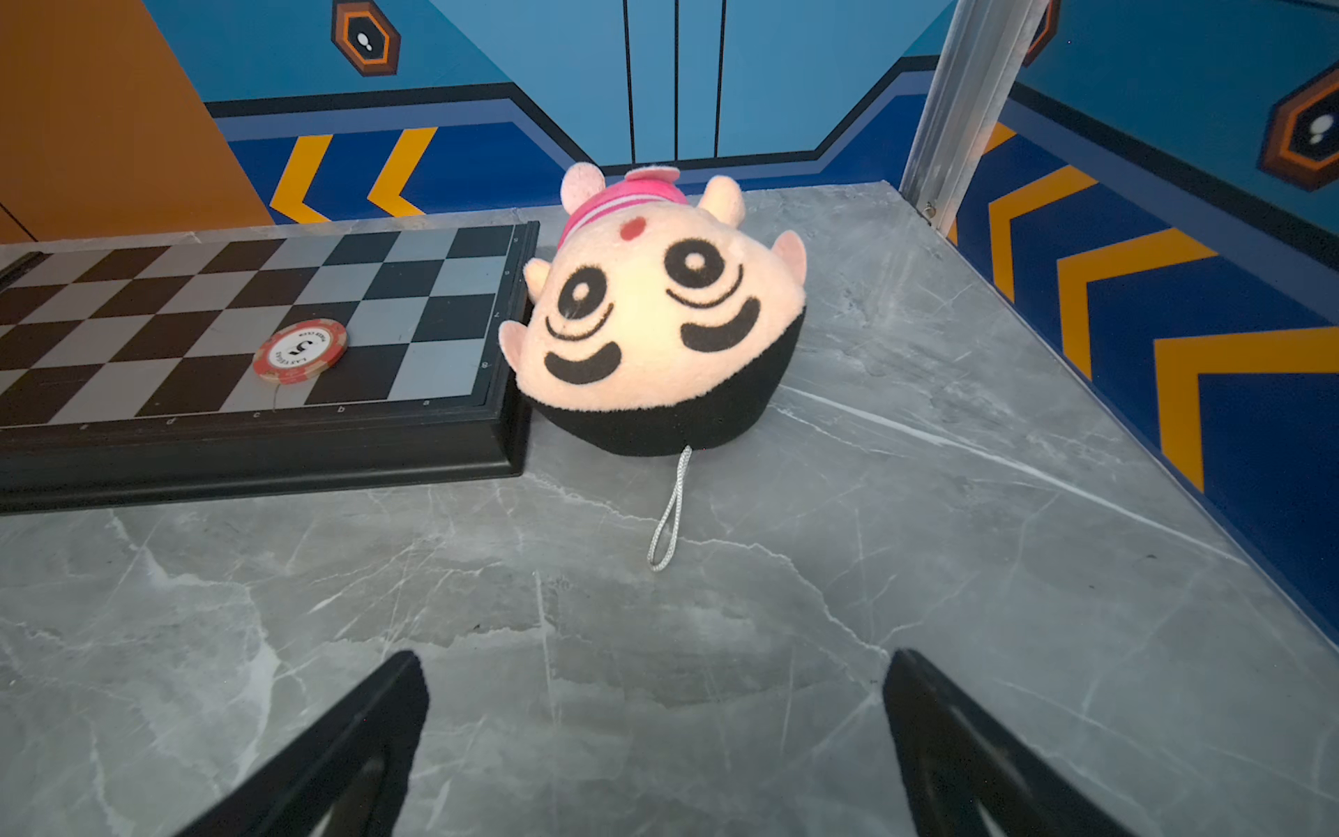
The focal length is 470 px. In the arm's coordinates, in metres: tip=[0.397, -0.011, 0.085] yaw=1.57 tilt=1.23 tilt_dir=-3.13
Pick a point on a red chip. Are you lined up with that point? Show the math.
Red chip: pixel (304, 347)
Where the gripper would land if lowered straight down: (658, 750)
Error right in the picture ≈ -0.164 m
Error up in the picture ≈ 0.144 m
Picture right, in the arm's axes = (cos(yaw), sin(yaw)) = (cos(1.57), sin(1.57)) = (0.001, 1.000)
Picture up, in the arm's axes = (-sin(yaw), cos(yaw)) = (-1.000, 0.001)
Move = error right × picture right + error up × picture up = -0.164 × (0.001, 1.000) + 0.144 × (-1.000, 0.001) = (-0.144, -0.164) m
New position = tip + move = (0.397, -0.011) + (-0.144, -0.164) = (0.253, -0.175) m
Distance to move = √((-0.144)² + (-0.164)²) = 0.218 m
Lined up (within 0.02 m)? 0.218 ≥ 0.02, so no
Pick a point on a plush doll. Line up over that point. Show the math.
Plush doll: pixel (648, 358)
Where the gripper would land if lowered straight down: (658, 750)
Error right in the picture ≈ 0.000 m
Error up in the picture ≈ 0.097 m
Picture right, in the arm's axes = (cos(yaw), sin(yaw)) = (cos(1.57), sin(1.57)) = (0.001, 1.000)
Picture up, in the arm's axes = (-sin(yaw), cos(yaw)) = (-1.000, 0.001)
Move = error right × picture right + error up × picture up = 0.000 × (0.001, 1.000) + 0.097 × (-1.000, 0.001) = (-0.097, 0.000) m
New position = tip + move = (0.397, -0.011) + (-0.097, 0.000) = (0.300, -0.011) m
Distance to move = √((-0.097)² + 0.000²) = 0.097 m
Lined up before the move (within 0.02 m)? 0.097 ≥ 0.02, so no
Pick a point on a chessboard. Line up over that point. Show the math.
Chessboard: pixel (141, 413)
Where the gripper would land if lowered straight down: (658, 750)
Error right in the picture ≈ -0.219 m
Error up in the picture ≈ 0.109 m
Picture right, in the arm's axes = (cos(yaw), sin(yaw)) = (cos(1.57), sin(1.57)) = (0.001, 1.000)
Picture up, in the arm's axes = (-sin(yaw), cos(yaw)) = (-1.000, 0.001)
Move = error right × picture right + error up × picture up = -0.219 × (0.001, 1.000) + 0.109 × (-1.000, 0.001) = (-0.109, -0.219) m
New position = tip + move = (0.397, -0.011) + (-0.109, -0.219) = (0.288, -0.230) m
Distance to move = √((-0.109)² + (-0.219)²) = 0.245 m
Lined up before the move (within 0.02 m)? 0.245 ≥ 0.02, so no
